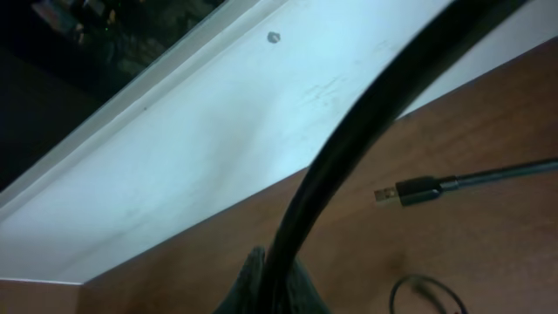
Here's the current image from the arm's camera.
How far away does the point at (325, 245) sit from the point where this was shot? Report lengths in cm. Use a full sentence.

From the viewpoint of this photo, the point at (325, 245) is 58.3 cm away.

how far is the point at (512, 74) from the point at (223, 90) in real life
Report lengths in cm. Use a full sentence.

The Euclidean distance from the point at (223, 90) to the point at (512, 74) measures 54.1 cm.

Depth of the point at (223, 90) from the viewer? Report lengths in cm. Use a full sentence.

Looking through the camera, the point at (223, 90) is about 46.7 cm away.

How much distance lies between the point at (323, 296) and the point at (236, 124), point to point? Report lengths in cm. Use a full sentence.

The actual distance between the point at (323, 296) and the point at (236, 124) is close to 36.7 cm.

